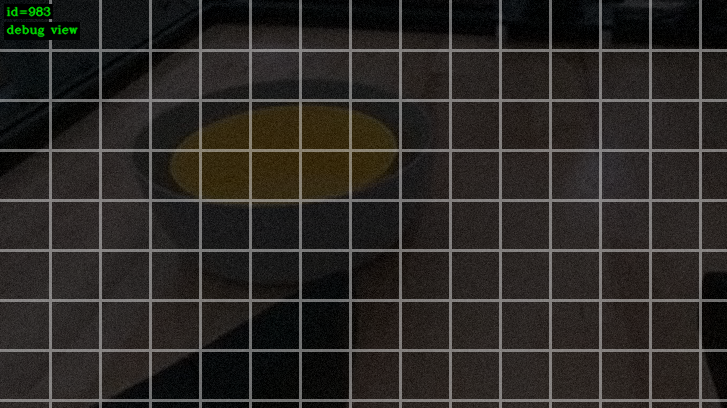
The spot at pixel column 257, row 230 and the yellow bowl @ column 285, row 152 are 11.5 cm apart.
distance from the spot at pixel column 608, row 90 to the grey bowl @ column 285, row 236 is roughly 36.6 cm
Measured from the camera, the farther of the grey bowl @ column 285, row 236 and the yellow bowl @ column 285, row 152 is the yellow bowl.
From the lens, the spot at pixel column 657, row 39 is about 67.5 cm away.
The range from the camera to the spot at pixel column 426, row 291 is 34.8 cm.
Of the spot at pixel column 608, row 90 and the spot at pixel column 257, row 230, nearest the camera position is the spot at pixel column 257, row 230.
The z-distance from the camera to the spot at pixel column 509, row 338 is 31.5 cm.
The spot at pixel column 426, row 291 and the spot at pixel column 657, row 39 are 47.8 cm apart.
